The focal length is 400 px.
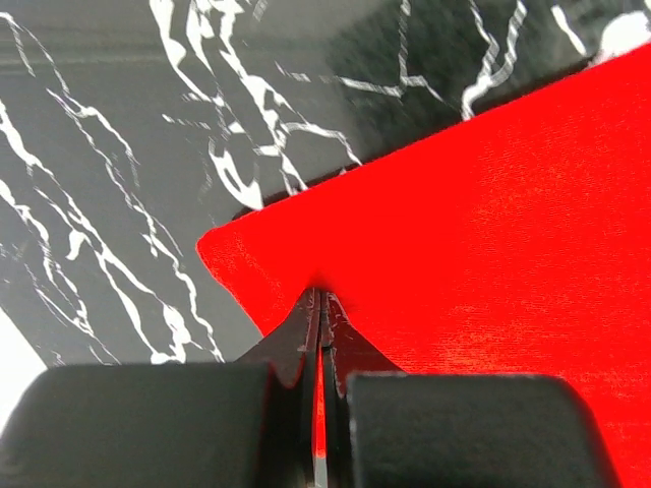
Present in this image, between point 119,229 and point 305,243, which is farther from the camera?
point 119,229

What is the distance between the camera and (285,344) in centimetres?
9.2

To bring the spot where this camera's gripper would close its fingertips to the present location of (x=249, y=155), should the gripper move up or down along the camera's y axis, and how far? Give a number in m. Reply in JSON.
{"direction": "up", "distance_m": 0.051}

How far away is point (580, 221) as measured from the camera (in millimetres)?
109

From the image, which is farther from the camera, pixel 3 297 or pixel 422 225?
pixel 3 297

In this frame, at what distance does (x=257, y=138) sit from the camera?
0.13 meters

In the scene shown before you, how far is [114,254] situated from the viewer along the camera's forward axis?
0.19m

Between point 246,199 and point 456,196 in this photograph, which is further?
point 246,199

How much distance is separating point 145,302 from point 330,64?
0.14 metres

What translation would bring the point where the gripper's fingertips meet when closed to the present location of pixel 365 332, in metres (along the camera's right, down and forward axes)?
(0.017, 0.013, 0.001)

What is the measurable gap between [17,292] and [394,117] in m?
0.25

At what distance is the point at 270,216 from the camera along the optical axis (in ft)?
0.47

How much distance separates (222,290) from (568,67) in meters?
0.14

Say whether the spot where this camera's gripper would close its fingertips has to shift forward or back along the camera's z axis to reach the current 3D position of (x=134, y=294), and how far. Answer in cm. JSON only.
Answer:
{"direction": "forward", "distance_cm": 4.5}

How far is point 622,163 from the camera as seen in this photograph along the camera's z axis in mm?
100

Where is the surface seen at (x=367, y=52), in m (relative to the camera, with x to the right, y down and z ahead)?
(0.011, -0.054, 0.110)

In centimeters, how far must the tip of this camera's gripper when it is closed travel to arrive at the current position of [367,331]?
2.1

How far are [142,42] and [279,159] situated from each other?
0.06 meters

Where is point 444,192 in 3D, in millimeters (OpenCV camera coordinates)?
(35, -16, 118)

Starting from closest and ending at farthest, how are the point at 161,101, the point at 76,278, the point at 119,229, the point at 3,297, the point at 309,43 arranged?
the point at 309,43 < the point at 161,101 < the point at 119,229 < the point at 76,278 < the point at 3,297

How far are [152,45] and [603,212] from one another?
14.8 cm

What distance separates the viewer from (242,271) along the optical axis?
0.16 meters

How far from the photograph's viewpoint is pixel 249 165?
0.456 ft

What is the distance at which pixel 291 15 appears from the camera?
0.11m

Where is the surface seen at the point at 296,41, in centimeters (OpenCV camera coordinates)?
(-0.9, -6.0, 11.5)

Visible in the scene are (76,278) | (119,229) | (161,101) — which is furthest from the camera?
(76,278)
